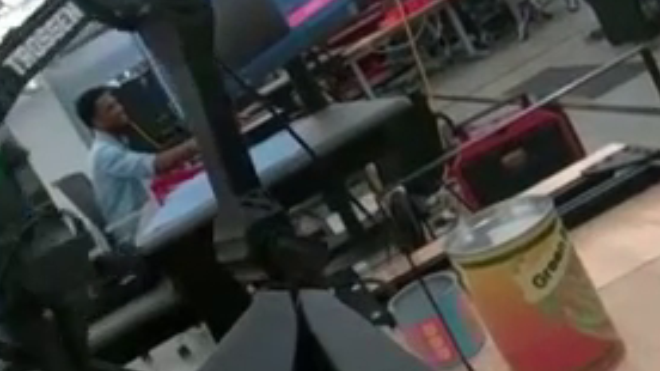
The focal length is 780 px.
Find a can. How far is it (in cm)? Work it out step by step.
Location: (539, 307)
Opposite edges: (481, 325), (583, 273)
Size in pixels = sqrt((583 - 481)**2 + (325 - 273)**2) = 114 px
Real size ~ 7.0 cm
Distance = focal length * real size / size in pixels = 780 * 7.0 / 114 = 47.9 cm
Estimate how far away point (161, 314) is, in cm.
118.3
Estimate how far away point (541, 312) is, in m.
0.450
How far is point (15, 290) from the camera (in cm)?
61.7
